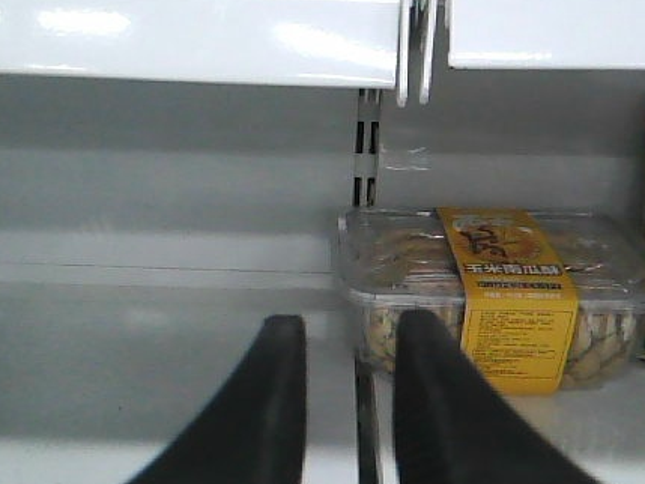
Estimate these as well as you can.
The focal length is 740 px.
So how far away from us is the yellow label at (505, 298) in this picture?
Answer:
Looks like 48.1 cm.
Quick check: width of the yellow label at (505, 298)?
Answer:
Roughly 7.5 cm.
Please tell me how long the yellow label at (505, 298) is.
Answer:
Estimated 14.7 cm.
